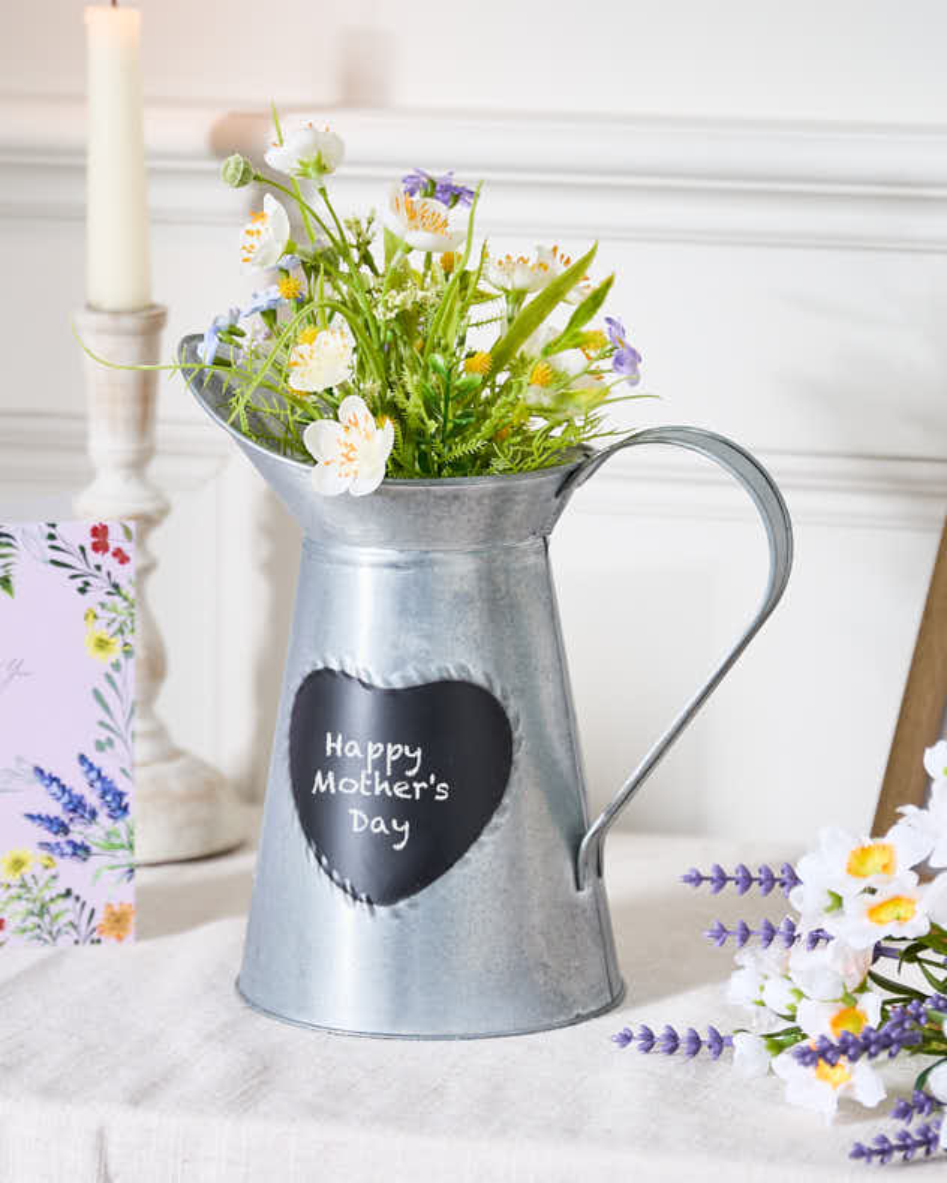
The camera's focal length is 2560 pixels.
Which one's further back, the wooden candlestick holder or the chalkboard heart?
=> The wooden candlestick holder.
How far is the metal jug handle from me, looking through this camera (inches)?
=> 33 in.
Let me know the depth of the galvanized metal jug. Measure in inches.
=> 33 in.
